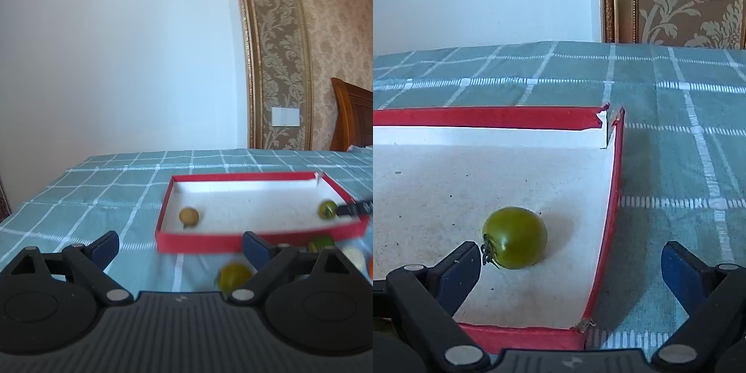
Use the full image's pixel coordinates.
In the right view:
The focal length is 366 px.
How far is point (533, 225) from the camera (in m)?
0.192
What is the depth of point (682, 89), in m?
0.404
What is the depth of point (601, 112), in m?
0.285
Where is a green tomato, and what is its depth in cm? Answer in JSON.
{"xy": [517, 236], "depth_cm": 18.5}
